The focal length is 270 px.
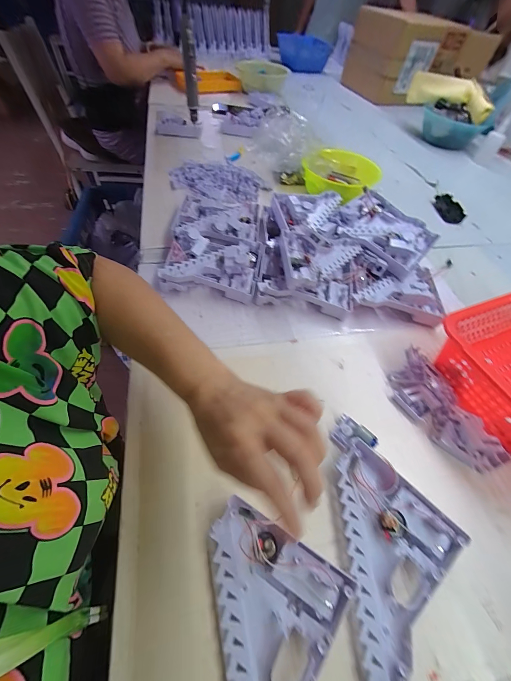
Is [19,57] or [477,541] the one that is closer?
[477,541]

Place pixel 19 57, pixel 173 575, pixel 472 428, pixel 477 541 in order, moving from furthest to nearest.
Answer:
pixel 19 57, pixel 472 428, pixel 477 541, pixel 173 575

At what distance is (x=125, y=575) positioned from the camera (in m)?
0.257

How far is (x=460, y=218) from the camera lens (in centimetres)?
70.5

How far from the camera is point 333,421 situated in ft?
1.196

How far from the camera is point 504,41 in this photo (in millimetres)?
1420

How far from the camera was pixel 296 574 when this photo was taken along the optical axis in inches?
9.95

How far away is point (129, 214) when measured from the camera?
1.191 metres

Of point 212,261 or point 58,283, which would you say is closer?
point 58,283

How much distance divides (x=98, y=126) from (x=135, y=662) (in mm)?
1719

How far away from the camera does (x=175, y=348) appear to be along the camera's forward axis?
0.269m

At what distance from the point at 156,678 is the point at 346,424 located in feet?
0.956

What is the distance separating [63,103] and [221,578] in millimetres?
2001

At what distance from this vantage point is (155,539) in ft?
0.898

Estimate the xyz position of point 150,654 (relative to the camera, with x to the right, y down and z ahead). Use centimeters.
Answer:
(-8.9, 26.4, 23.0)

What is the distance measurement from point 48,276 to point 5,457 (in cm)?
15.0

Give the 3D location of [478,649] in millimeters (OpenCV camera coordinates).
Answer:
(205, 285, 251)

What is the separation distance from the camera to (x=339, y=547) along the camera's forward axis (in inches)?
11.27

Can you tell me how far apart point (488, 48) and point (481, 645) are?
1.998 m

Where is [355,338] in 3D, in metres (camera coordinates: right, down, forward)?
(0.166, -0.003, 0.452)

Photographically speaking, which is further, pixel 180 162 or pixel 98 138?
pixel 98 138

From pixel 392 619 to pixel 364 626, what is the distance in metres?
0.028

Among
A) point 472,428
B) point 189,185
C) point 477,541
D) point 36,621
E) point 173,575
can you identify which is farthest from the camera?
point 189,185
